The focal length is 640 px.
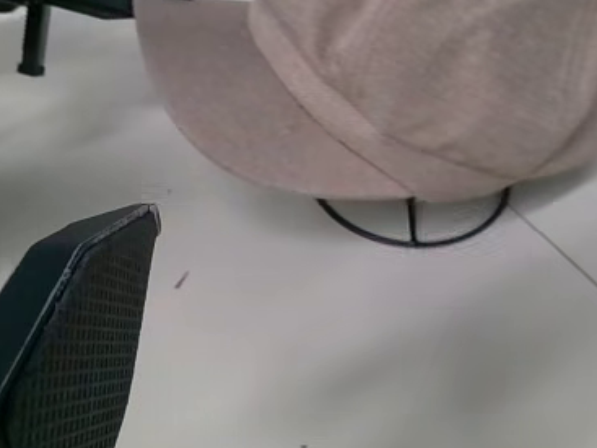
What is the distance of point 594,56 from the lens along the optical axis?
29.0 centimetres

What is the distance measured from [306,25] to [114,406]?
225 millimetres

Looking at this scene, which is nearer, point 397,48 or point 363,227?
point 397,48

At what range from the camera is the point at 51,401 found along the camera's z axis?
0.066 m

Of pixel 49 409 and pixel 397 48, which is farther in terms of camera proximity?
pixel 397 48

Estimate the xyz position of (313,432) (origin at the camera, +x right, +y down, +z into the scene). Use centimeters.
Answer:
(0.7, 9.6, 30.5)

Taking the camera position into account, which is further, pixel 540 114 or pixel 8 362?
pixel 540 114

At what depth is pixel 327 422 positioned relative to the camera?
30.8cm

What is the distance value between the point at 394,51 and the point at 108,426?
0.725 ft

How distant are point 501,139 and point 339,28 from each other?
0.090 metres

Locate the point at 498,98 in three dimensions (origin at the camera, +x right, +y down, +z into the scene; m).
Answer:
(0.088, -0.055, 0.281)

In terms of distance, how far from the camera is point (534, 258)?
36.6 cm

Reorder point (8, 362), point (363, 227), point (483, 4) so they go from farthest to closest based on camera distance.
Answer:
point (363, 227) > point (483, 4) > point (8, 362)

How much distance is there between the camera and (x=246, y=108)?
30.4 centimetres

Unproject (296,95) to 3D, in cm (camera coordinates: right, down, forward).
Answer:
(-0.1, -6.1, 30.2)

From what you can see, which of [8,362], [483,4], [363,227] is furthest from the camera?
[363,227]

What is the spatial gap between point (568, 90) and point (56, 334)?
279 mm

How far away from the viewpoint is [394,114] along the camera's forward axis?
0.282m

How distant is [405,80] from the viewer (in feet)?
0.900

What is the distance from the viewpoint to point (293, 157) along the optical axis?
11.47 inches

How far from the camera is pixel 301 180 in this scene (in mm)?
284

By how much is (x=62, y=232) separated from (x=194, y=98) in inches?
8.90

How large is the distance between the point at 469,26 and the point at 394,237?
14.5cm
